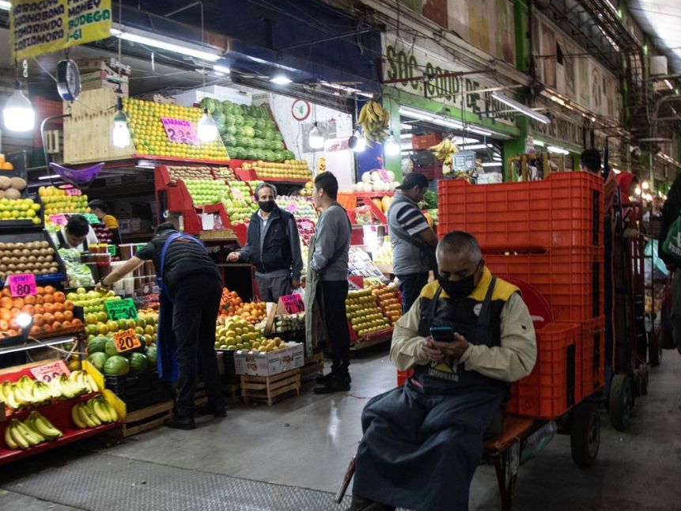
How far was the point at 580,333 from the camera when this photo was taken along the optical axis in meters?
4.08

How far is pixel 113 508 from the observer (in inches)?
160

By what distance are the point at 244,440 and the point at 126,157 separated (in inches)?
242

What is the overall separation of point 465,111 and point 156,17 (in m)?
9.34

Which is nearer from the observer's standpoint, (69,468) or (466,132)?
(69,468)

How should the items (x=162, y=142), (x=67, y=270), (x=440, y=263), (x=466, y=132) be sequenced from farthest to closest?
(x=466, y=132), (x=162, y=142), (x=67, y=270), (x=440, y=263)

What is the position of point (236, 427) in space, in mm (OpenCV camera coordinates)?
(-885, 1458, 5712)

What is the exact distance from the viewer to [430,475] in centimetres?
293

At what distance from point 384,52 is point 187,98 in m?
4.94

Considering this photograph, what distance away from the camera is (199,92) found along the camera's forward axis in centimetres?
1470

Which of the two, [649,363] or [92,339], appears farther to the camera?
[649,363]

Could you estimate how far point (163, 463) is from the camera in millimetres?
4853

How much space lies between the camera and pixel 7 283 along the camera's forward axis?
546 cm

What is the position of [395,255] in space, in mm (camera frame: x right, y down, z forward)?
(519, 5, 6389)

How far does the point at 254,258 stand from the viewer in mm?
7540

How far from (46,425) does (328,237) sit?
9.95 feet

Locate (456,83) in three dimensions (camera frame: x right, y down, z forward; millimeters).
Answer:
(2545, -3768, 14968)

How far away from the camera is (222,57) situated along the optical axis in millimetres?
8919

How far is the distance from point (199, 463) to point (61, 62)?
4133mm

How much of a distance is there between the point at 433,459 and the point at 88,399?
11.2 ft

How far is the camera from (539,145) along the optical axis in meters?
20.3

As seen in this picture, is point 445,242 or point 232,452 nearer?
point 445,242

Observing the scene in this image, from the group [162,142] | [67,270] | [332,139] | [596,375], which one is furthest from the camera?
[332,139]
